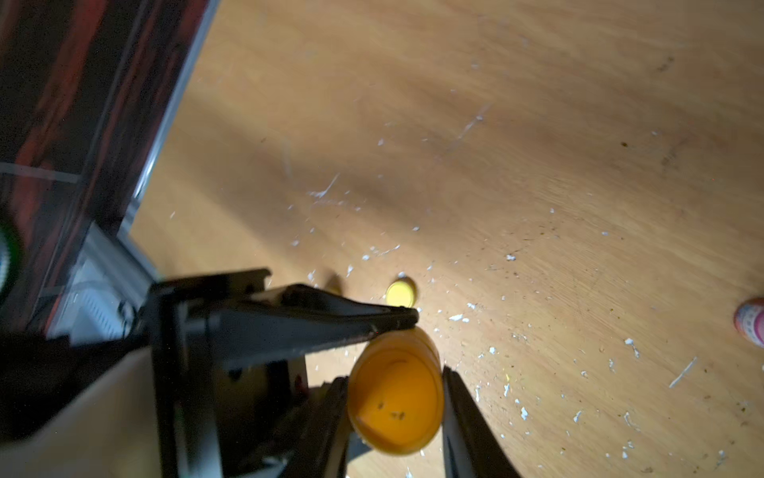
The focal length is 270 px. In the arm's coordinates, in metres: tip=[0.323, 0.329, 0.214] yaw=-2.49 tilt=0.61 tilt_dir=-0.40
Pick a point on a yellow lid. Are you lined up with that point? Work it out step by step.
Yellow lid: at (401, 294)
Spot straight below the gripper: (388, 389)
Gap right in the image: about -0.053 m, ignoring height (the point only appears right of the landing spot because of the viewpoint)
Gap up in the image: about 0.003 m
Image right, in the arm's axes = (cos(yaw), sin(yaw)) = (cos(-2.49), sin(-2.49)) = (-0.795, -0.606)
Image up, in the arm's axes = (-sin(yaw), cos(yaw)) = (0.606, -0.795)
Move = gap right * image right + gap up * image up = -0.053 * (-0.795, -0.606) + 0.003 * (0.606, -0.795) = (0.044, 0.030) m
New position = tip + move = (0.323, 0.329) + (0.044, 0.030) = (0.367, 0.359) m
Distance to move = sqrt(0.044^2 + 0.030^2) = 0.053 m
Lined up (within 0.02 m)? 0.053 >= 0.02, so no
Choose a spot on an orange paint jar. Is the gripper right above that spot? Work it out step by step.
Orange paint jar: at (396, 399)
Spot straight below the gripper: (388, 389)
Gap right in the image: about 0.006 m
Gap up in the image: about 0.003 m
Image right, in the arm's axes = (cos(yaw), sin(yaw)) = (cos(-2.49), sin(-2.49)) = (-0.795, -0.606)
Image up, in the arm's axes = (-sin(yaw), cos(yaw)) = (0.606, -0.795)
Move = gap right * image right + gap up * image up = 0.006 * (-0.795, -0.606) + 0.003 * (0.606, -0.795) = (-0.003, -0.006) m
New position = tip + move = (0.323, 0.329) + (-0.003, -0.006) = (0.320, 0.323) m
Distance to move = sqrt((-0.003)^2 + (-0.006)^2) = 0.007 m
Lined up (within 0.02 m)? 0.007 < 0.02, so yes
